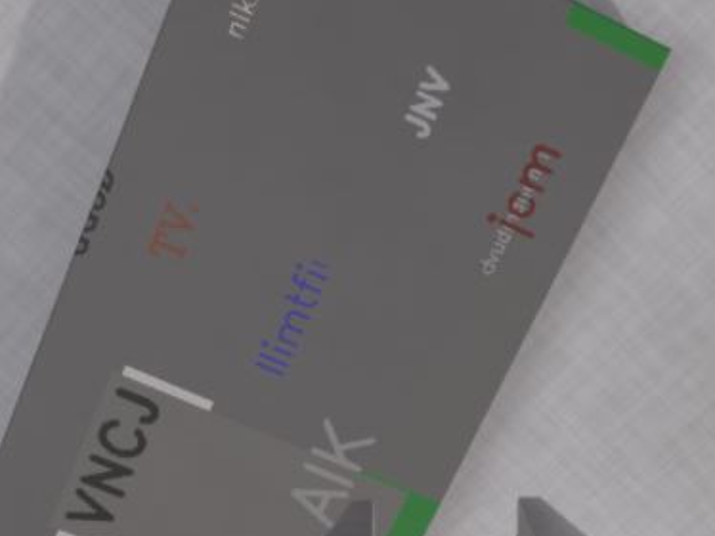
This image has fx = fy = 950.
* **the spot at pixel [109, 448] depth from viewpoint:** 219 mm.
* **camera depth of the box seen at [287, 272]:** 212 mm.
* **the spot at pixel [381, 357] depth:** 215 mm.
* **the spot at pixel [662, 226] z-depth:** 231 mm.
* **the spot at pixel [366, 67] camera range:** 204 mm.
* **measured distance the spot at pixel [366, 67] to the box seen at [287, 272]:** 47 mm.
